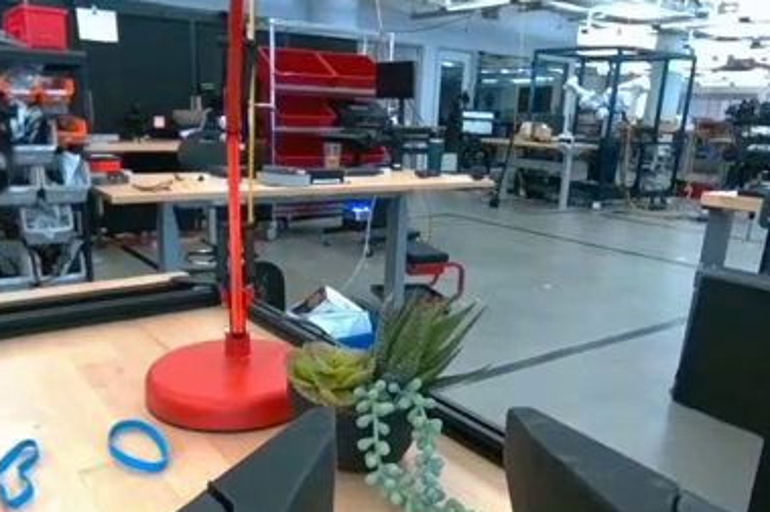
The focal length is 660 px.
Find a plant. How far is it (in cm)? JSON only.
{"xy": [332, 368], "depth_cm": 44.7}
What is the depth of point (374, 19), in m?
4.99
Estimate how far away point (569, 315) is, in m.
3.50
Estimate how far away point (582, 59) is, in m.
5.17
